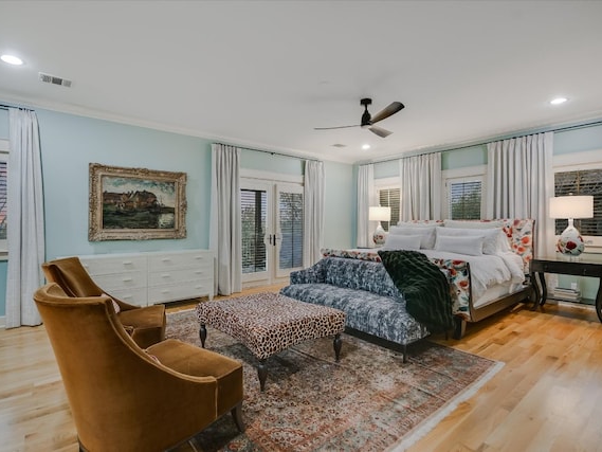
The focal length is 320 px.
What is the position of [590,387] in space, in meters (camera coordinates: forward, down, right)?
(2.40, 1.19, 2.12)

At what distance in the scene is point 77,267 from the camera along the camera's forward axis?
264 cm

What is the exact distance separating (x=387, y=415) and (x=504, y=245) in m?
3.52

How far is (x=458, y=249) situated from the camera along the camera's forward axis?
4385 mm

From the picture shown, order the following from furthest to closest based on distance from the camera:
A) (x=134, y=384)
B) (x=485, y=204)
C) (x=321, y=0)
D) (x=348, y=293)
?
(x=485, y=204) > (x=348, y=293) > (x=321, y=0) > (x=134, y=384)

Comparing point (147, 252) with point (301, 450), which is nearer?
point (301, 450)

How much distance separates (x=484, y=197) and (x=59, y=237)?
6248 millimetres

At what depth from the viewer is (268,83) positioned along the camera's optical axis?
10.9ft

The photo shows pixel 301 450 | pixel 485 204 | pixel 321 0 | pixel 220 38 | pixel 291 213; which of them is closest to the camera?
pixel 301 450

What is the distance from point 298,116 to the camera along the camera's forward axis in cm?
437

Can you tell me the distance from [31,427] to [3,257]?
261 cm

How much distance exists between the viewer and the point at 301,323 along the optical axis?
8.05 ft

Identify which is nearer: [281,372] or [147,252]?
[281,372]

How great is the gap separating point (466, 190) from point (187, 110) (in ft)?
15.3

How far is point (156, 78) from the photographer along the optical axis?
3.19m

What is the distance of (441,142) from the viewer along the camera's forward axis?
575cm

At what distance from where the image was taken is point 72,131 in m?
3.99

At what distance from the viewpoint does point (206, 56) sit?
2.78 m

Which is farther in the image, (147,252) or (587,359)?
(147,252)

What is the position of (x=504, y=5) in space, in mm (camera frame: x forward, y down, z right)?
(2152, -1456, 1341)

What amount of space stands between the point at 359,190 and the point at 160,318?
5.43 m

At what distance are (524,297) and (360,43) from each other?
4.12m

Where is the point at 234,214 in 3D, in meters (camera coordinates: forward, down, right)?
(5.34, -0.20, -1.13)
